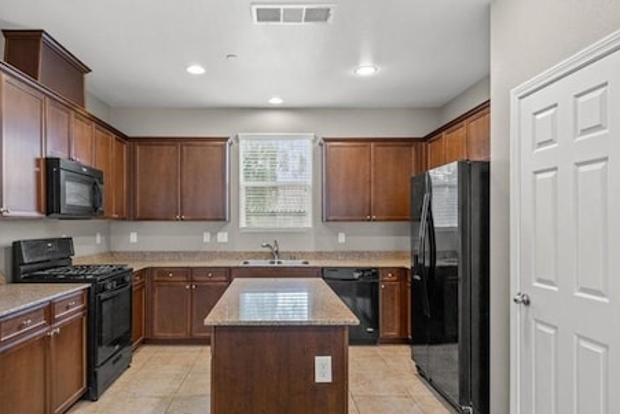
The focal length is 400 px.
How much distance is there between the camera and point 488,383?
9.46ft

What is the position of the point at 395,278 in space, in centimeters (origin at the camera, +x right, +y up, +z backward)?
(95, -82, -468)

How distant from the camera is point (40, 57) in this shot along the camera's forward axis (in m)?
2.96

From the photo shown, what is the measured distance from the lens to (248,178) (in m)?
5.11

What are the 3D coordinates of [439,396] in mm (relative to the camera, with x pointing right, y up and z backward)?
(1024, -1531, -3294)

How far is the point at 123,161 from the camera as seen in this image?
179 inches

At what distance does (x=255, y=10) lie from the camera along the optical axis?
2755mm

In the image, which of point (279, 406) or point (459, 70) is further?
point (459, 70)

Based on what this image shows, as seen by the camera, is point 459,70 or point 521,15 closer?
point 521,15

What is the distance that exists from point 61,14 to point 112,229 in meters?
2.82

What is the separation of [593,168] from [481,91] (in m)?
2.67

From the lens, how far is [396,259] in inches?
200

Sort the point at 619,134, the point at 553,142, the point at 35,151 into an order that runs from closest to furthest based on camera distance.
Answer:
the point at 619,134 < the point at 553,142 < the point at 35,151

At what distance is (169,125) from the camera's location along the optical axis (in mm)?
5060

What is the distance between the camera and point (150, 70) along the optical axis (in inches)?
149

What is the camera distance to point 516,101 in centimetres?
252

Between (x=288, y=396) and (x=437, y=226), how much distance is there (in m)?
1.97

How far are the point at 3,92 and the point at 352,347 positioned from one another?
399cm

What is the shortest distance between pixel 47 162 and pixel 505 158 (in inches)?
126

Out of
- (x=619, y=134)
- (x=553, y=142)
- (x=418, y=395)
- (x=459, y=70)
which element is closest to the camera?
(x=619, y=134)

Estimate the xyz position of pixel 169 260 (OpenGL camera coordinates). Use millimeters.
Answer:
(-1772, -677, -4889)

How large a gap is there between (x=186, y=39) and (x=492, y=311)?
2989mm

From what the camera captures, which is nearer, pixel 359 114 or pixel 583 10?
pixel 583 10
